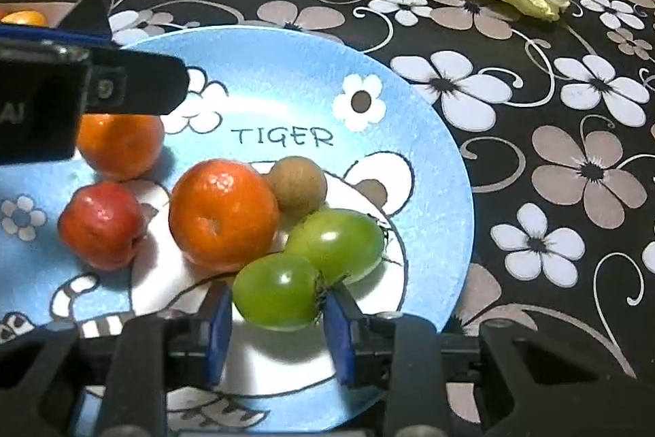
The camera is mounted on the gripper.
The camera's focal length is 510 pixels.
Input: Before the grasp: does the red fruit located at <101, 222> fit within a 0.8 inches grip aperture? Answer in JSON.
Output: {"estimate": false}
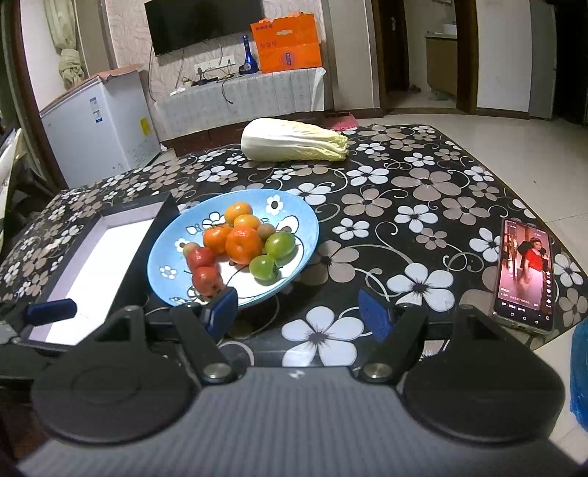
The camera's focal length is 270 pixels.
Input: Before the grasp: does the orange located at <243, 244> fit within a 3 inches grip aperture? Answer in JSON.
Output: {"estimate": true}
